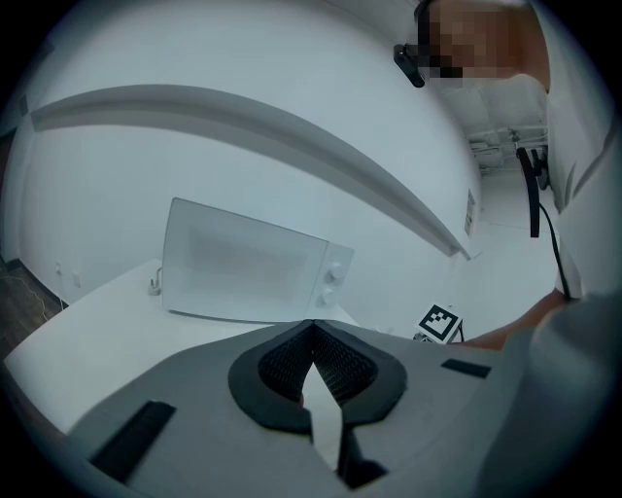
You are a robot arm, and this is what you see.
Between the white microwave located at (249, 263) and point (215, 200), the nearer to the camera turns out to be the white microwave located at (249, 263).
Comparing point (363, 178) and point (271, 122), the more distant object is point (363, 178).
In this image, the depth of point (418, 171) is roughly 0.808 metres.
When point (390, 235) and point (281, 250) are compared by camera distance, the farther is point (390, 235).
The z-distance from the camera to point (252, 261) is 0.301 metres.
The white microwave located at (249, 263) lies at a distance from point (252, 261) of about 0.008 metres.
